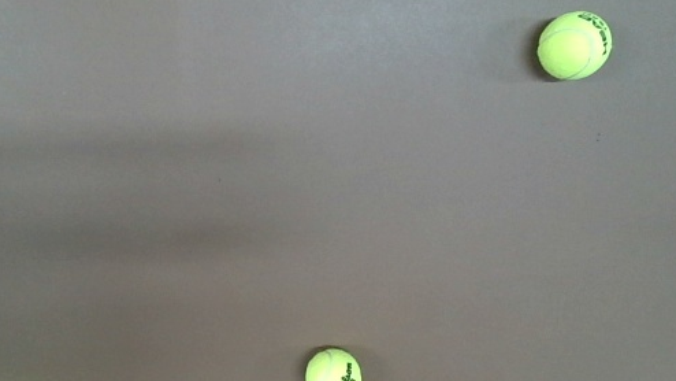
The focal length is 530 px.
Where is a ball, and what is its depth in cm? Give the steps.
Position in the image: (575, 44)
Edge pixels: (575, 11), (575, 78)
Size in the image = 78 - 11 = 67 px
Physical size ~ 6.5 cm
Distance = focal length * physical size / size in the image = 530 * 6.5 / 67 = 51.4 cm
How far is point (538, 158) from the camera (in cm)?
60.2
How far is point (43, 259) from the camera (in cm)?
64.9
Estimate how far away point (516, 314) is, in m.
0.66
